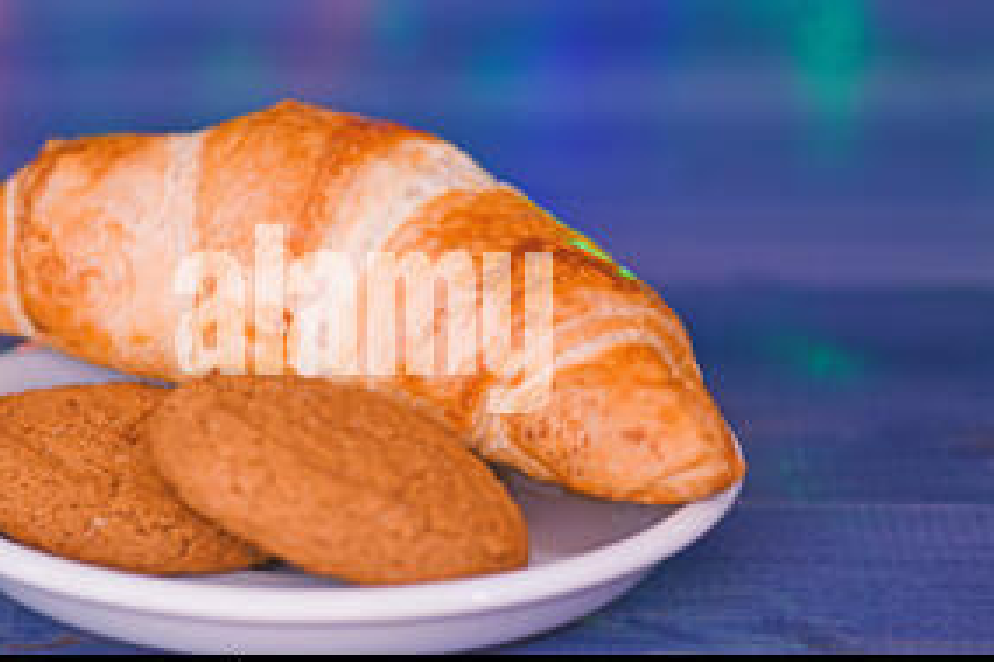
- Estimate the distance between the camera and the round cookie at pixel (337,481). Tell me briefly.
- That's 435 millimetres.
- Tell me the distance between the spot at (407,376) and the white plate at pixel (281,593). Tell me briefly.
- Roughly 88 millimetres in a straight line.
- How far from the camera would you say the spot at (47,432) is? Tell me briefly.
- The camera is 479 millimetres from the spot at (47,432).
